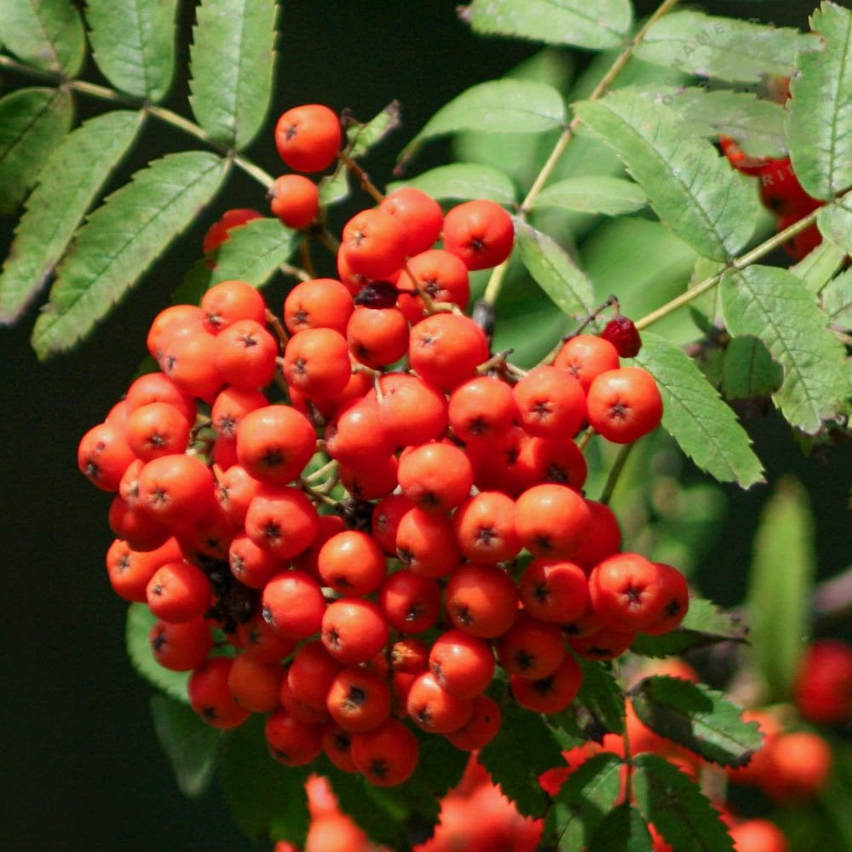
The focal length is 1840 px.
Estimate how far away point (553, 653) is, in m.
0.225
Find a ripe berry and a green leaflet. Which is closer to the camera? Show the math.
Ripe berry: pixel (479, 233), depth ~ 24.1 cm
Green leaflet: pixel (782, 585), depth ~ 28.3 cm
Compare the depths: 24.1 < 28.3
Closer to the camera: ripe berry
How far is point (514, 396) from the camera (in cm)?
22.1
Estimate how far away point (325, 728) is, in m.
0.241
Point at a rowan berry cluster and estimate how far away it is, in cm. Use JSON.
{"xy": [375, 494], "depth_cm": 22.9}
